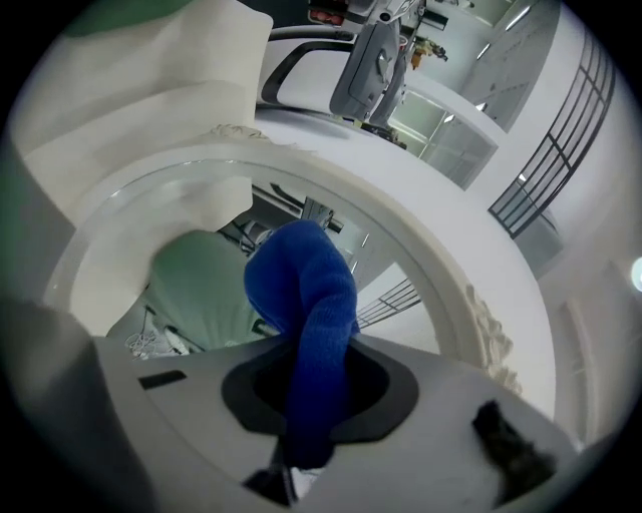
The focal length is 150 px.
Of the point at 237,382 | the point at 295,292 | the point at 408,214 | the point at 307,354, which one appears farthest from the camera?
the point at 408,214

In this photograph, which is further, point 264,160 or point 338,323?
point 264,160

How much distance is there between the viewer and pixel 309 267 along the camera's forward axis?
100mm

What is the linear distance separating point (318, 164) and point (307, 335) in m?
0.249

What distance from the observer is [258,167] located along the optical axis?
0.241 metres

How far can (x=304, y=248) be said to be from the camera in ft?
0.338

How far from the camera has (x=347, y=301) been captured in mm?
92

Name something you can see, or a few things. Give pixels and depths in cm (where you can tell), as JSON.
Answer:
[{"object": "cloth", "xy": [305, 301], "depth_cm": 9.8}, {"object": "vanity mirror", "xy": [441, 260]}]

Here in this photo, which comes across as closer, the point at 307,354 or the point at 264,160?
the point at 307,354

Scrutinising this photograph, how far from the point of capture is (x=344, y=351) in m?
0.078

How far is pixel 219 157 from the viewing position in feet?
0.708

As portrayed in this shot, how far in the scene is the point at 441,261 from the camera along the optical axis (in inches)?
6.77

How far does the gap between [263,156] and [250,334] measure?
475 mm

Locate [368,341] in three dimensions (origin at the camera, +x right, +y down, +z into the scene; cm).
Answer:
(2.7, 5.1, 8.3)

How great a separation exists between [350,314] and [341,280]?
22 mm

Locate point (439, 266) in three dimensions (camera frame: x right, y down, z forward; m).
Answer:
(0.155, 0.012, 0.173)

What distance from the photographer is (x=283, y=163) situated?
236mm
